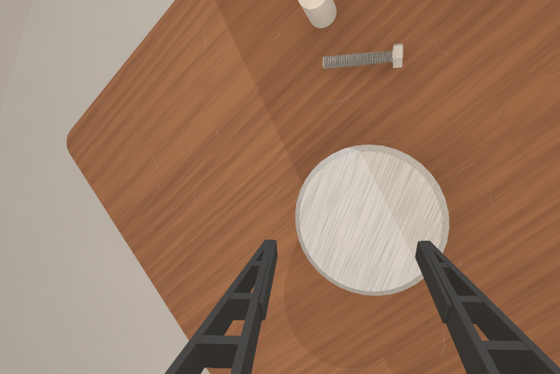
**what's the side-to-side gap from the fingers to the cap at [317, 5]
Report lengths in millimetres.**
For the cap at [317, 5]: 13 mm left.

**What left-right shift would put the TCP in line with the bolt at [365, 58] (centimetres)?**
Close to 1.7 cm right.

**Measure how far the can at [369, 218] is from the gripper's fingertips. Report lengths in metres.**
I'd put it at 0.048 m.

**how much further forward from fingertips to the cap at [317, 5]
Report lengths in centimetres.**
10.9 cm along the approach axis.

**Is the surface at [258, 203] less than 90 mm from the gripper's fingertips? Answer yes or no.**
no

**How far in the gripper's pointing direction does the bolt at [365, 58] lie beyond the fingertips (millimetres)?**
106 mm forward.

